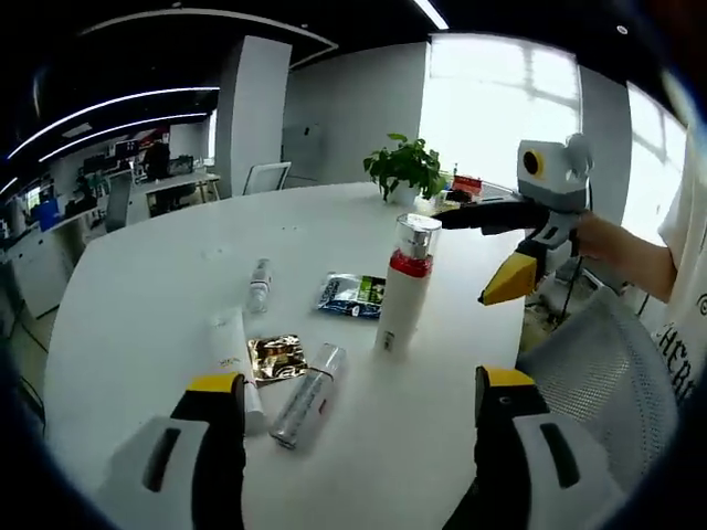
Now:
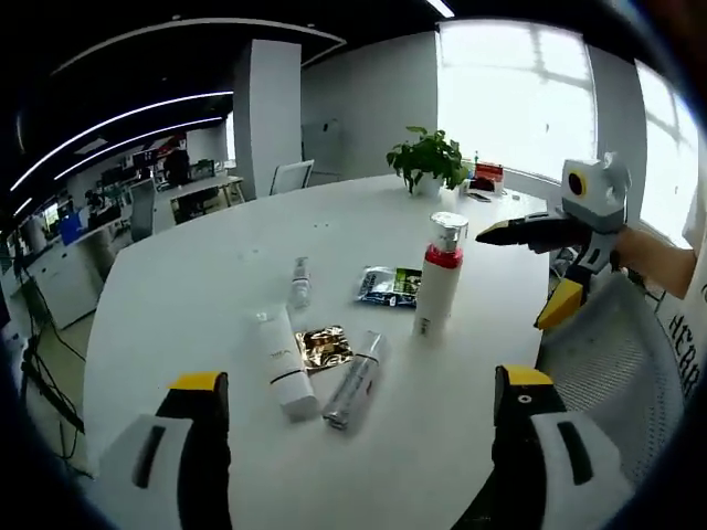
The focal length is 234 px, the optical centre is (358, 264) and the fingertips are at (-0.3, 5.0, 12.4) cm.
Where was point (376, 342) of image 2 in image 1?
[332, 356]
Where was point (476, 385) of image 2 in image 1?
[443, 406]
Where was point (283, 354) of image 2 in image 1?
[231, 363]
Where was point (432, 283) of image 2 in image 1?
[397, 292]
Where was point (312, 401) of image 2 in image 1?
[258, 416]
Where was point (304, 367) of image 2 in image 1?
[253, 378]
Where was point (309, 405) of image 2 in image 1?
[256, 421]
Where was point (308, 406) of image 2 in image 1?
[255, 422]
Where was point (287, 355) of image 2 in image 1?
[236, 364]
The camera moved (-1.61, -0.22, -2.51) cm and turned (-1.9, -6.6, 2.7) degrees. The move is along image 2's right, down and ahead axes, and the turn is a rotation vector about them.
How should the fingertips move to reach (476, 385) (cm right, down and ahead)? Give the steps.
Match in image 1: (443, 406)
Lens distortion: large, but it has little effect on this depth
Without the rotation = (443, 406) rotated by (1.9, 6.6, -2.7) degrees = (480, 398)
Shift in y = 398 - 385 = 13 px
Pixels from centre = 398 - 264 = 134 px
Depth = (focal length × move down - pixels from centre × move ahead) / shift = (234 × (-0.22) - 134 × (-2.51)) / 13 = (-51.48 - (-336.34)) / 13 = 284.86 / 13 = 21.9 cm
Right of the camera ≈ 13.7 cm
Down from the camera ≈ 14.1 cm
From the fingertips = (right, down, depth) - fingertips = (13.7, 14.1, 21.9) - (-0.3, 5.0, 12.4) = (14.0, 9.1, 9.5) cm
Would closing now pinch that exact spot? no
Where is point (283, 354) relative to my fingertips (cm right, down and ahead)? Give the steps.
Match in image 1: (231, 363)
Lens distortion: too large to triangulate
Depth by eye ≈ 23.8 cm
Right of the camera ≈ -8.4 cm
Down from the camera ≈ 10.1 cm
From the fingertips = (right, down, depth) - fingertips = (-8.4, 10.1, 23.8) - (-0.3, 5.0, 12.4) = (-8.1, 5.1, 11.4) cm
Would closing now pinch that exact spot? no
